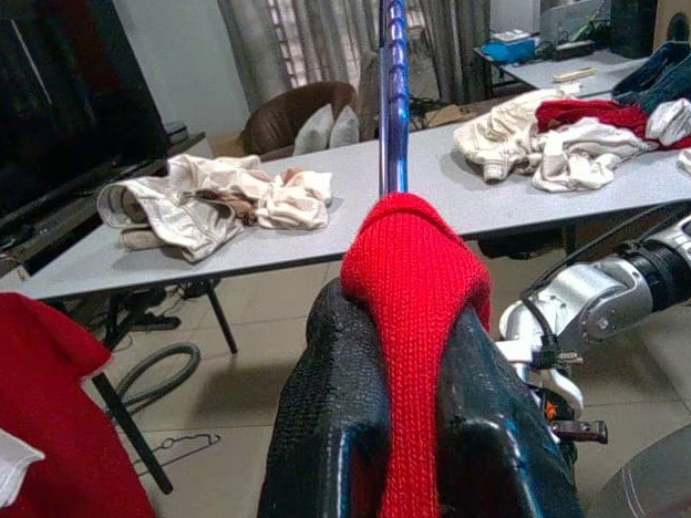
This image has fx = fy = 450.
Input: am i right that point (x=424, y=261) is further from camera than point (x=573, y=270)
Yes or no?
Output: no
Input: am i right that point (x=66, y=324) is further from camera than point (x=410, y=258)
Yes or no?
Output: yes
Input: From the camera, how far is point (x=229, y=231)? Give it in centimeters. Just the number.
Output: 93.1
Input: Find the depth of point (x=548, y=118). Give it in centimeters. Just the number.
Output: 84.5
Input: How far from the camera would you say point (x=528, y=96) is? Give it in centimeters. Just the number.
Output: 94.6
